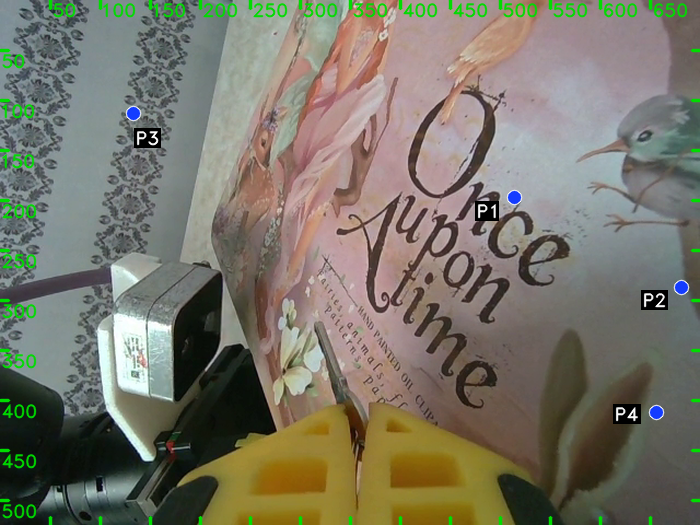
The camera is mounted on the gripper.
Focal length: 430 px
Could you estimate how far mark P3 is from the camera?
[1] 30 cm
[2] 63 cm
[2]
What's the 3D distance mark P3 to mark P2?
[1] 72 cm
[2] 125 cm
[1]
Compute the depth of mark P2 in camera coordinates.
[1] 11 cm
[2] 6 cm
[2]
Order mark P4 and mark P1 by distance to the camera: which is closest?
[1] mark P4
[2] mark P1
[1]
